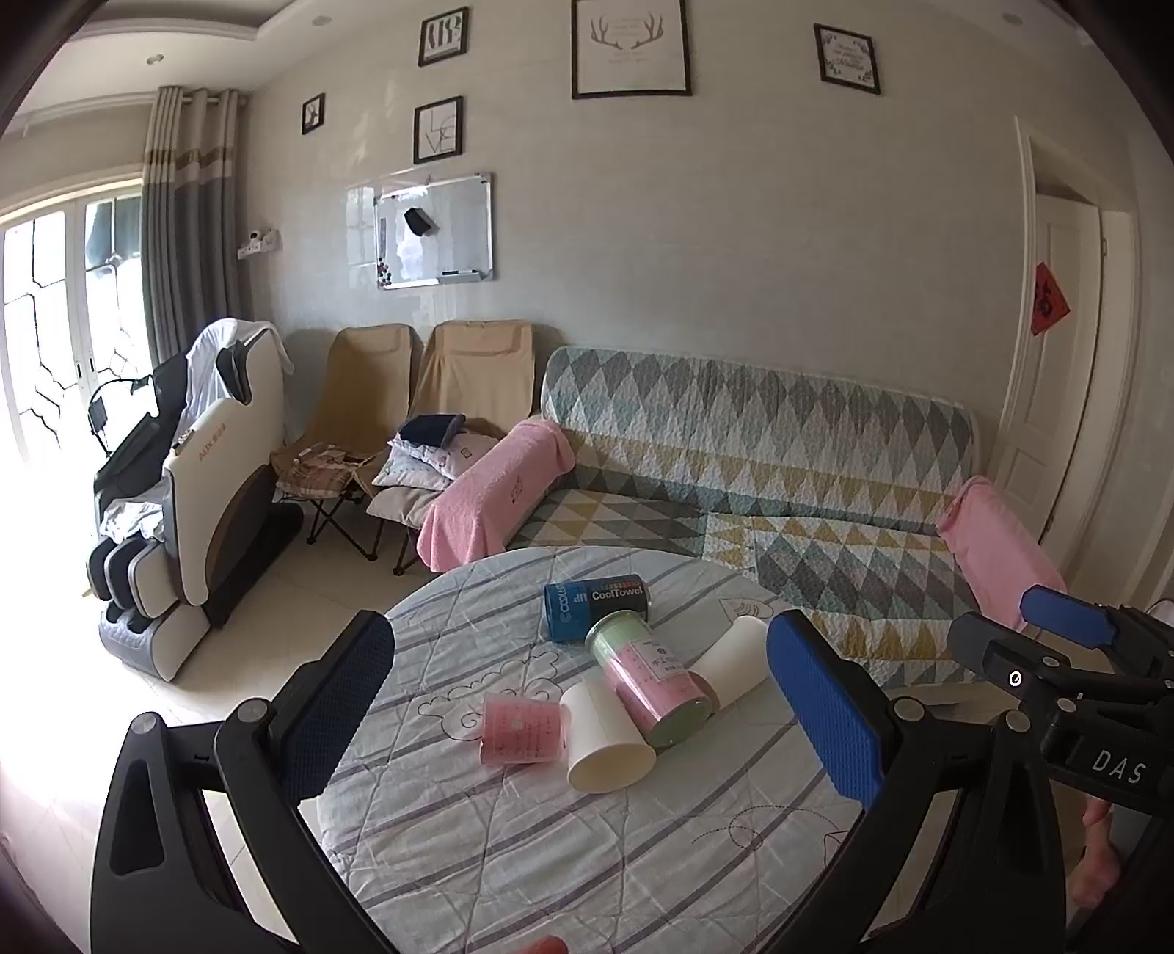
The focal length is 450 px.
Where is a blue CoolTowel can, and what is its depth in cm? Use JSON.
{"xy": [596, 606], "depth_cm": 47.5}
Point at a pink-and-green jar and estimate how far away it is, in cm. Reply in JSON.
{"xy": [650, 679], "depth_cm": 37.2}
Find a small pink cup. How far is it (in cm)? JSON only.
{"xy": [522, 732], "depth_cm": 33.2}
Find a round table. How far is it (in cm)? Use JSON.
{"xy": [514, 845], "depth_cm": 27.6}
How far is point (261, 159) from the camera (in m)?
1.60
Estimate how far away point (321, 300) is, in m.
1.90
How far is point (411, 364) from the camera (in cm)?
182.5
